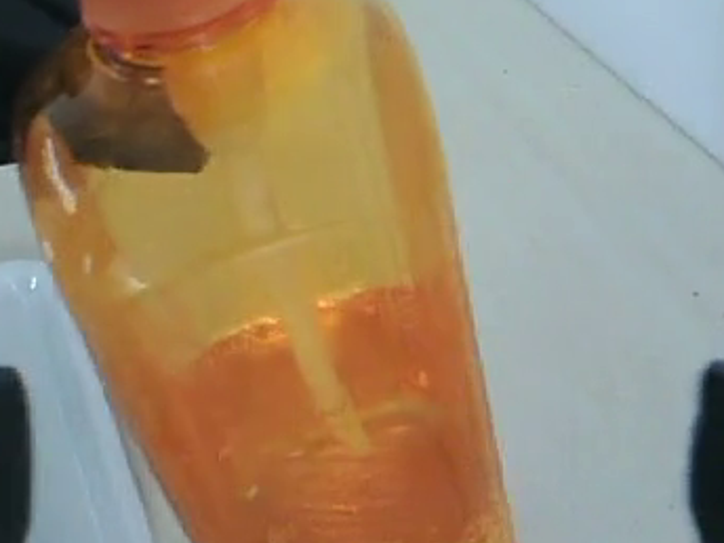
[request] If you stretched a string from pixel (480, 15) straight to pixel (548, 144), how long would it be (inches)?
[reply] approx. 4.8 inches
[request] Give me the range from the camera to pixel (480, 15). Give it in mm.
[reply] approx. 555 millimetres
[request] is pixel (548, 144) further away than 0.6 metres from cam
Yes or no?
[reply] no
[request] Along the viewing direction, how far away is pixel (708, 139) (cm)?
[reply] approx. 44.0 centimetres
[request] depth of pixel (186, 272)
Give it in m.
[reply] approx. 0.177 metres
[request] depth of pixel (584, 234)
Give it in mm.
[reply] approx. 422 millimetres
